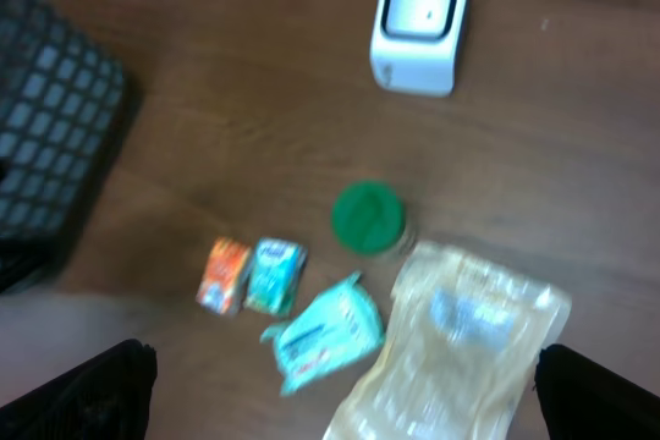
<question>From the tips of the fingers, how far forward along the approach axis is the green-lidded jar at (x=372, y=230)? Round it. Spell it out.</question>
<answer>Nine inches.</answer>
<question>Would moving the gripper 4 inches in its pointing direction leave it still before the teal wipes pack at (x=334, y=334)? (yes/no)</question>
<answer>Yes.</answer>
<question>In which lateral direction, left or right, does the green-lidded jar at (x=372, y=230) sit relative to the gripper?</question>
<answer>Right.</answer>
